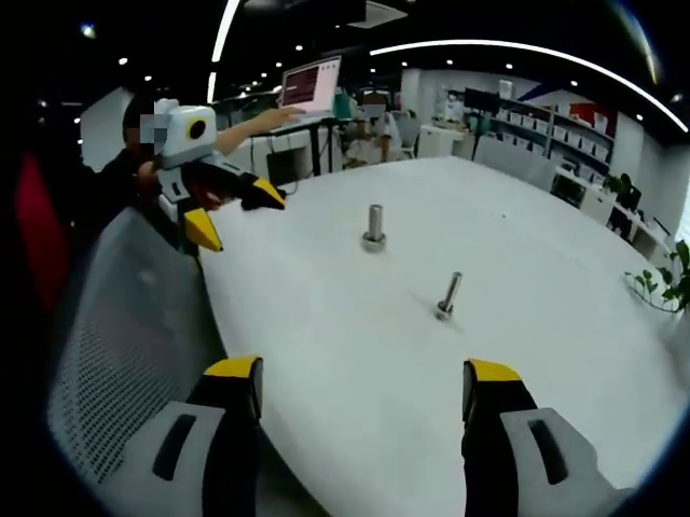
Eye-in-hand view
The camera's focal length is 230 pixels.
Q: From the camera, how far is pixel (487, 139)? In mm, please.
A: 937 mm.
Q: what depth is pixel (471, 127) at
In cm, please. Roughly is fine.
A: 312 cm.
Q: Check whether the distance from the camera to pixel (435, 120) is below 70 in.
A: No.
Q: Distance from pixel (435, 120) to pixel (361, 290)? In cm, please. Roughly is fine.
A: 472 cm.
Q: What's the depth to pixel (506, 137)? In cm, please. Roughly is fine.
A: 332 cm.
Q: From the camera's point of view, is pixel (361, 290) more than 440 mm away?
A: No.
